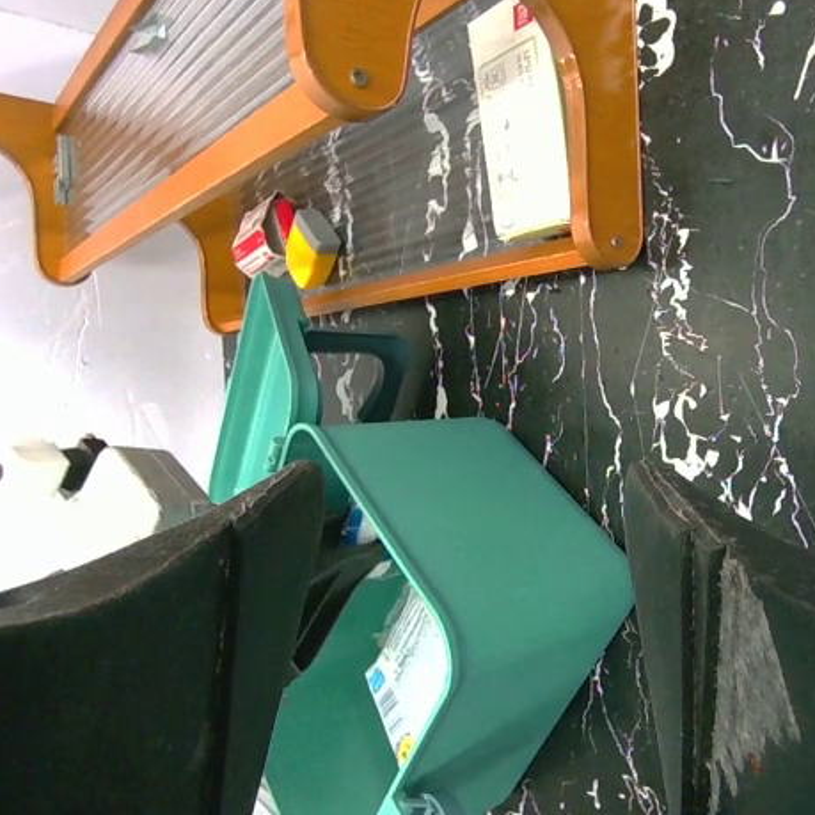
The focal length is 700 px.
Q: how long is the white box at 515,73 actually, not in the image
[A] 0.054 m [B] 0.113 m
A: B
